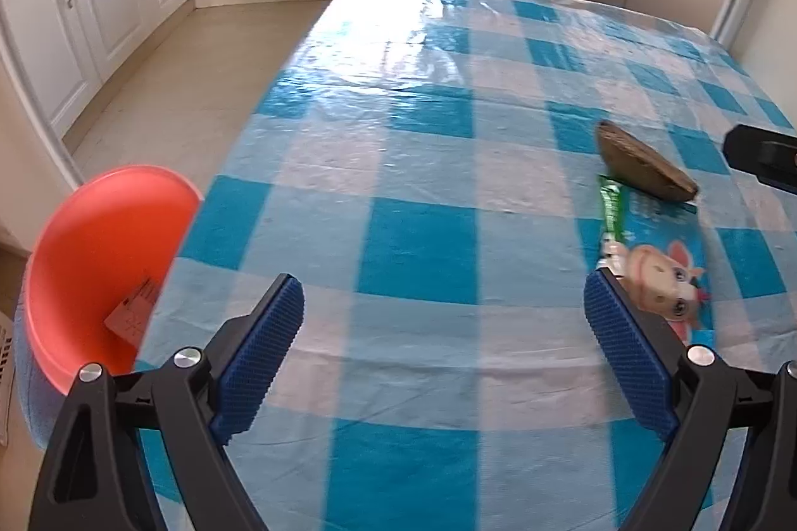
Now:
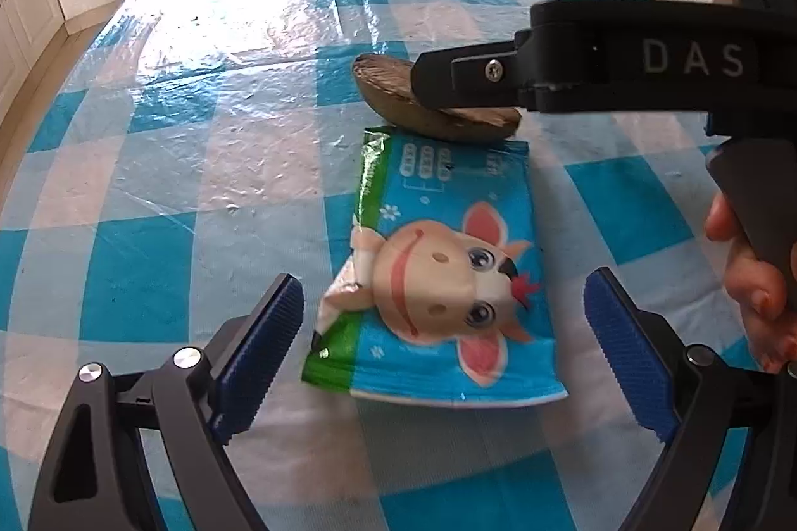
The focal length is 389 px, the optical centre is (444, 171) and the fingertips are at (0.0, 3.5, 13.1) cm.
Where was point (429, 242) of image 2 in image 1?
[652, 259]
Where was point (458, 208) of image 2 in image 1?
[665, 241]
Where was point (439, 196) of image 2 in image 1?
[654, 231]
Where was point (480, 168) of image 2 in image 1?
[674, 218]
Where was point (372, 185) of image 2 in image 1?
[617, 216]
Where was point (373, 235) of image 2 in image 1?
[624, 248]
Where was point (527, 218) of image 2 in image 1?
[701, 255]
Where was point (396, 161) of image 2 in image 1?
[627, 202]
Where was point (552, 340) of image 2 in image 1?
[712, 331]
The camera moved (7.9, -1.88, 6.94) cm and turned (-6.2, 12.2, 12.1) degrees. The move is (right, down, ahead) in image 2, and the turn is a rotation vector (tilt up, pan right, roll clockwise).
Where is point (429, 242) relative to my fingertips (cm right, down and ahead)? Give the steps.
Same point in image 1: (652, 259)
Lens distortion: too large to triangulate
Depth by eye ≈ 13.2 cm
Right of the camera = (x - centre x) * depth / focal length = (429 - 444) * 13.2 / 389 = -0.5 cm
Down from the camera = (y - centre y) * depth / focal length = (242 - 171) * 13.2 / 389 = 2.4 cm
From the fingertips = (right, down, depth) - fingertips = (-0.5, 2.4, 13.2) - (0.0, 3.5, 13.1) = (-0.5, -1.1, 0.1) cm
Is that point where the fingertips would close? yes
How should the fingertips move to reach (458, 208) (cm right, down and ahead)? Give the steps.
Same point in image 1: (665, 241)
Lens distortion: too large to triangulate
Depth by eye ≈ 14.4 cm
Right of the camera = (x - centre x) * depth / focal length = (458 - 444) * 14.4 / 389 = 0.5 cm
Down from the camera = (y - centre y) * depth / focal length = (208 - 171) * 14.4 / 389 = 1.4 cm
From the fingertips = (right, down, depth) - fingertips = (0.5, 1.4, 14.4) - (0.0, 3.5, 13.1) = (0.5, -2.1, 1.3) cm
Is that point where the fingertips would close? no
